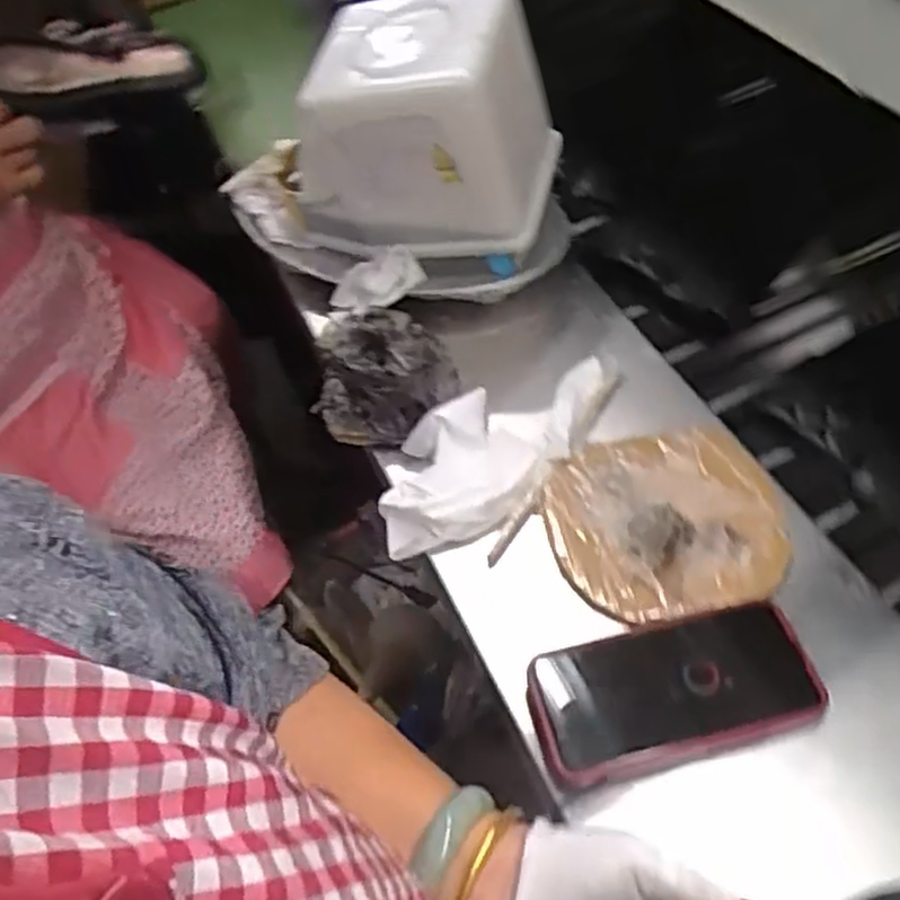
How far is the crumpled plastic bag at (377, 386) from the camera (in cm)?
63.9
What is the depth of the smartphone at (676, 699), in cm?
48.7
